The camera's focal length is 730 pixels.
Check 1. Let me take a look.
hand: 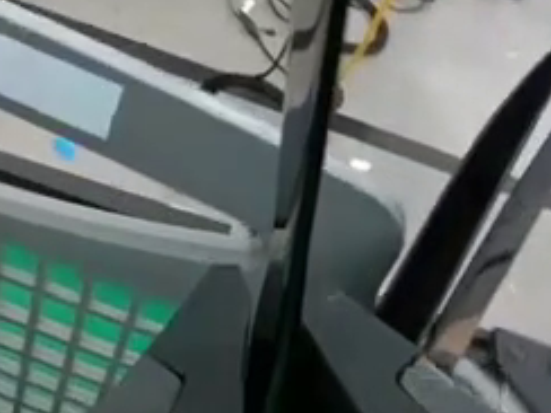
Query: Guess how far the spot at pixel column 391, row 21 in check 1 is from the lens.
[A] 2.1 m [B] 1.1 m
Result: [A] 2.1 m
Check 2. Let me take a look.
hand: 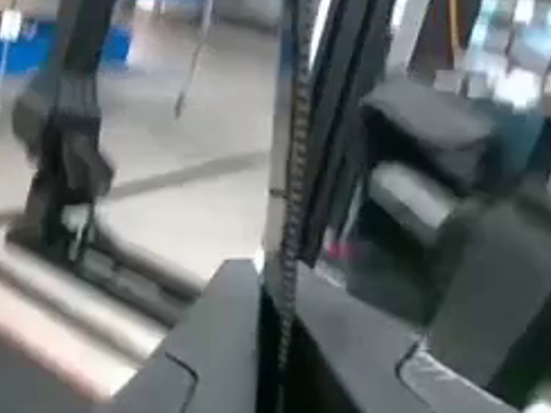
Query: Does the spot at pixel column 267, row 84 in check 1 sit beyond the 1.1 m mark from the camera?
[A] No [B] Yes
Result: [B] Yes
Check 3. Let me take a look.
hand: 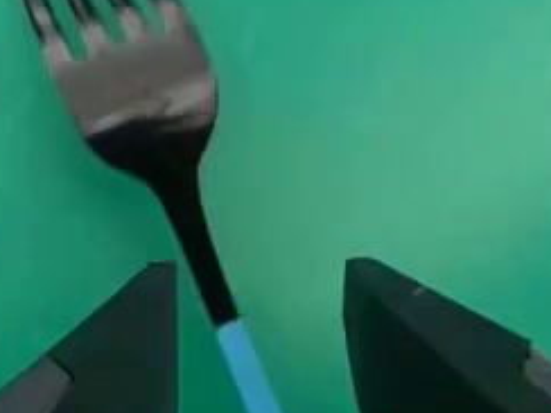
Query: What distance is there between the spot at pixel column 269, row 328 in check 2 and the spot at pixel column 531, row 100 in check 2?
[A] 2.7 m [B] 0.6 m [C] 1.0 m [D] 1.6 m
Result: [A] 2.7 m
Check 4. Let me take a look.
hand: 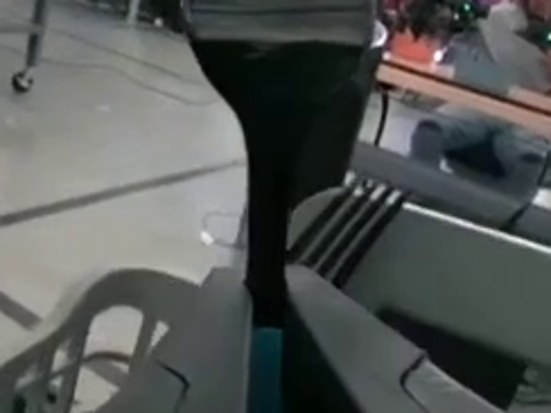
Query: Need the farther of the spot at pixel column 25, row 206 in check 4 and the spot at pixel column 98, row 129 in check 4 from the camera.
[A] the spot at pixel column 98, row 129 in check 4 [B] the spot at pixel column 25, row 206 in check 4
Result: [A] the spot at pixel column 98, row 129 in check 4
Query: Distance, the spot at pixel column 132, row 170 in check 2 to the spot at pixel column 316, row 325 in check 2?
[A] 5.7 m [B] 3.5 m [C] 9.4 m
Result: [B] 3.5 m
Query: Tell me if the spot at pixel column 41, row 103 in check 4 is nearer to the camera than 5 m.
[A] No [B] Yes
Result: [B] Yes
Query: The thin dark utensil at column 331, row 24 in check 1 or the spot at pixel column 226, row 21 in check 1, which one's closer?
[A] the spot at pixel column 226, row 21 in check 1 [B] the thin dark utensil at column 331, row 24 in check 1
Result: [B] the thin dark utensil at column 331, row 24 in check 1
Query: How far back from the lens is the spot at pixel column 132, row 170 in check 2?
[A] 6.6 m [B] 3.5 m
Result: [B] 3.5 m
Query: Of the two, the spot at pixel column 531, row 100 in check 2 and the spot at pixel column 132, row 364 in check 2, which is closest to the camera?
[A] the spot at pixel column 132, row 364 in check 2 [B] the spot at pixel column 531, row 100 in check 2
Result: [A] the spot at pixel column 132, row 364 in check 2
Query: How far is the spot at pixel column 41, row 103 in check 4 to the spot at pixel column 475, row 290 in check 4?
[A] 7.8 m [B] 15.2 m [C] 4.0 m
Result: [C] 4.0 m
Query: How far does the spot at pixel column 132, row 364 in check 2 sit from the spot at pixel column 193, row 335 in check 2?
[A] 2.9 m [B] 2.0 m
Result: [B] 2.0 m
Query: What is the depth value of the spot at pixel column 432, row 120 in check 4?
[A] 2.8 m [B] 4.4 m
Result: [A] 2.8 m
